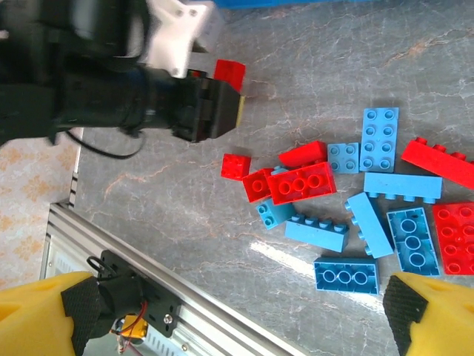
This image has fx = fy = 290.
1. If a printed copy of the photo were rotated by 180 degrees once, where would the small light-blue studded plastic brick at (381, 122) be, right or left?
left
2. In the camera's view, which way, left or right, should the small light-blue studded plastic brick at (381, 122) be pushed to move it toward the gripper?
left
